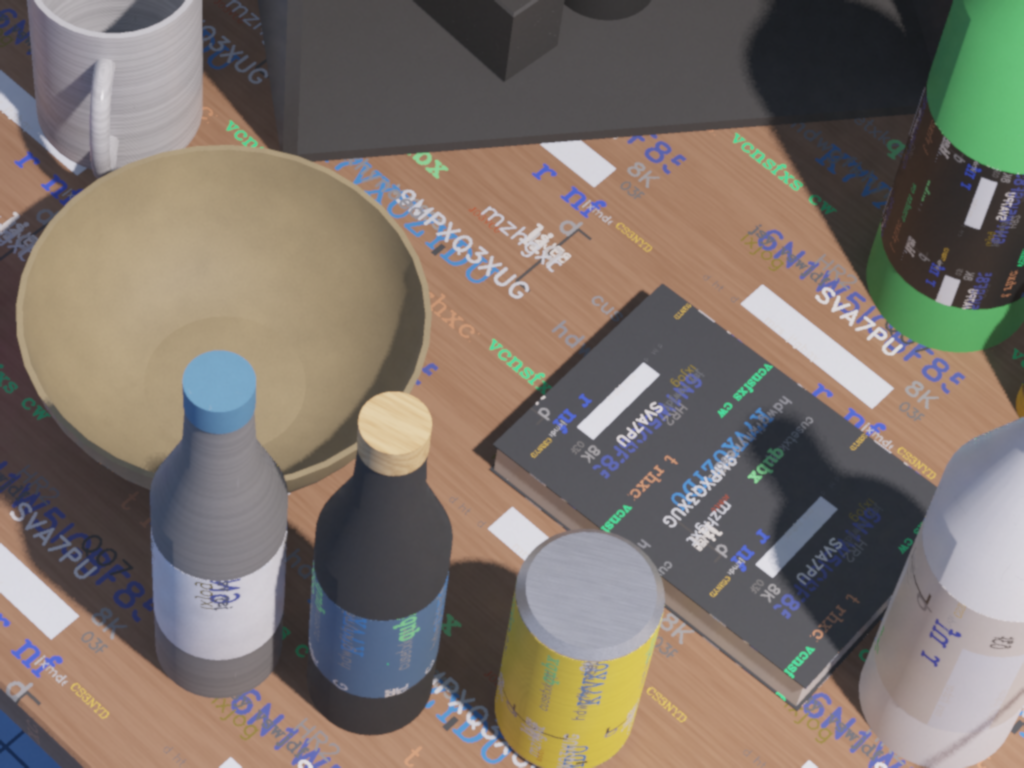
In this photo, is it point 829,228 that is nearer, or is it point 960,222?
point 960,222

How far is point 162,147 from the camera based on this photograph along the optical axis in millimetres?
1521

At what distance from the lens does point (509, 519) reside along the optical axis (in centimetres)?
143.4

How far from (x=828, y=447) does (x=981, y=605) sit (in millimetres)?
208

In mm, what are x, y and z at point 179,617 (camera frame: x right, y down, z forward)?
(-150, 105, 1310)

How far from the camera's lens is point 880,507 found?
1.427 metres

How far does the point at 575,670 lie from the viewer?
1.272 metres

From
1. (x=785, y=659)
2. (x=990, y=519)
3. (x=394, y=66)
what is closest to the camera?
(x=990, y=519)

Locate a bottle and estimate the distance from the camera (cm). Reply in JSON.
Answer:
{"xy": [218, 538], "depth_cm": 124.7}

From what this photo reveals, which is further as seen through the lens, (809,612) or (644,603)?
(809,612)

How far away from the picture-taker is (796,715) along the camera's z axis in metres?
1.390

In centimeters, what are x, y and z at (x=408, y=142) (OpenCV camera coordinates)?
(-5.5, -12.8, 154.4)

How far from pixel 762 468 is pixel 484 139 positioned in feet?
0.816

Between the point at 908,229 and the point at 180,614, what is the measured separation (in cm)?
41.9

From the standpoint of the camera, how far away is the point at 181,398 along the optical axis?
1.451m

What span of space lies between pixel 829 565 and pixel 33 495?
15.28 inches

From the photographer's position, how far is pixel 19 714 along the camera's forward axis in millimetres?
1369

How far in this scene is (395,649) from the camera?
1.293m
